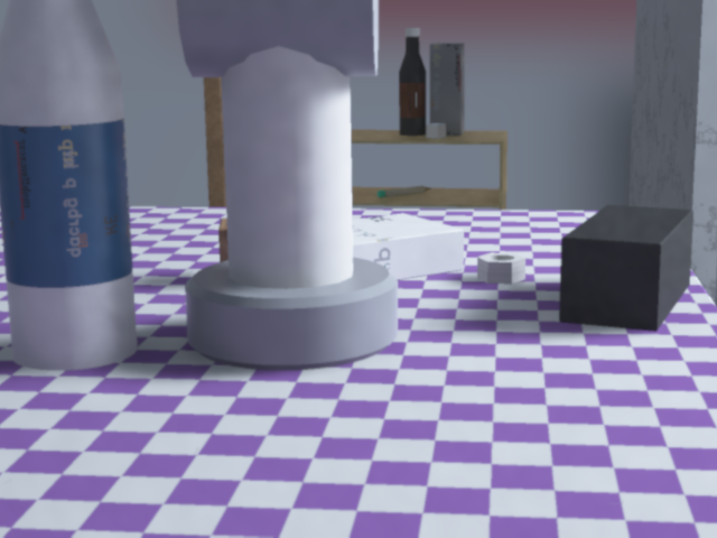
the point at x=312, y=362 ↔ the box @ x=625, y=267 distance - 18cm.
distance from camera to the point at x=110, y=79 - 54cm.
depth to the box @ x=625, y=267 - 60cm.
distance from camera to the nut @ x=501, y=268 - 71cm.
